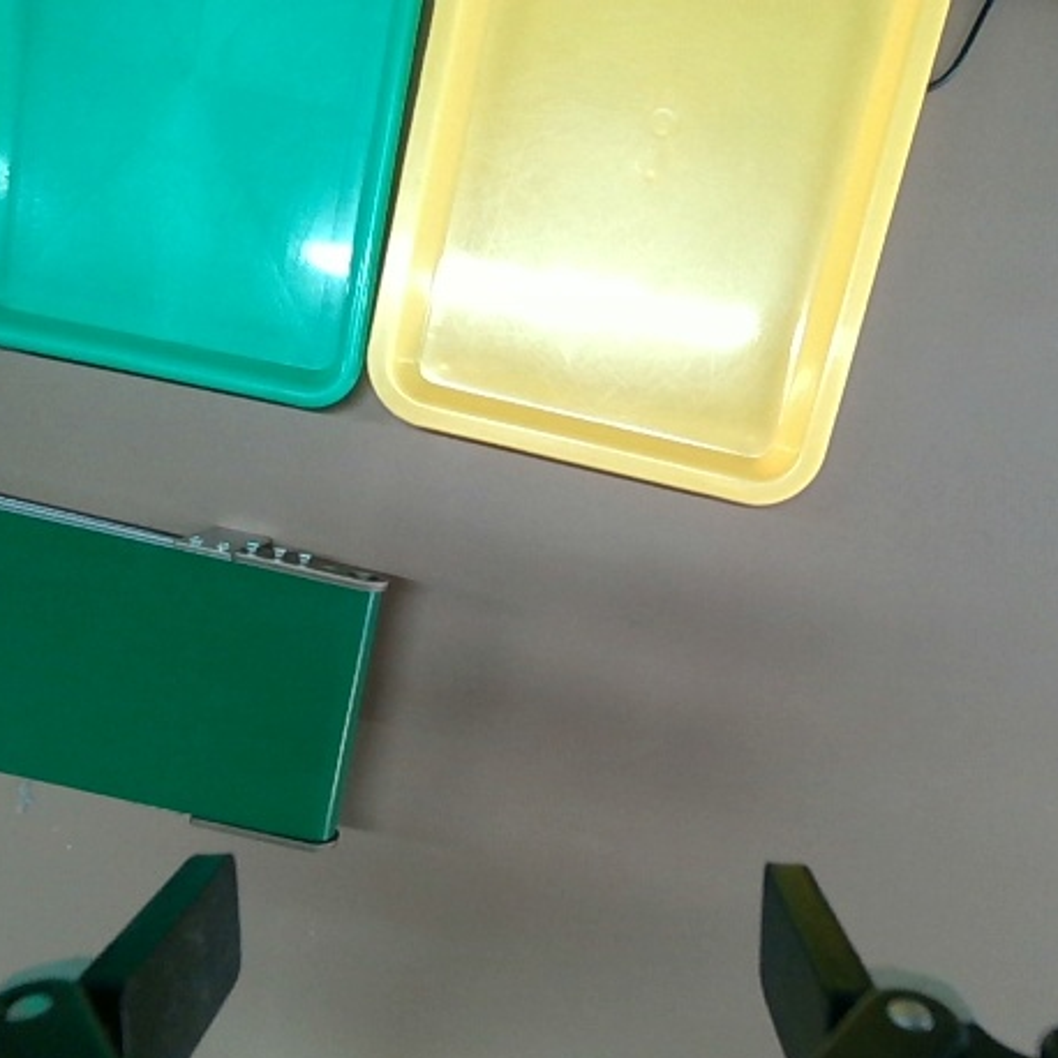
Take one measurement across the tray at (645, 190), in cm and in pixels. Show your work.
True size ≈ 26.3 cm
Edge pixels: (407, 150), (875, 259)
Size in pixels = √((875 − 407)² + (259 − 150)²) = 481 px
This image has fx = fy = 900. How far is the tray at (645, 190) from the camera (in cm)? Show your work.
Distance from the camera = focal length × true size / size in pixels = 900 × 26.3 / 481 = 49.2 cm
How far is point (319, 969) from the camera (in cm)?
59.3
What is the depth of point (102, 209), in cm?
51.8
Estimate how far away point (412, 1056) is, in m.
0.602
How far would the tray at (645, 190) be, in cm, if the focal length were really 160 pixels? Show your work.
Distance from the camera = focal length × true size / size in pixels = 160 × 26.3 / 481 = 8.7 cm
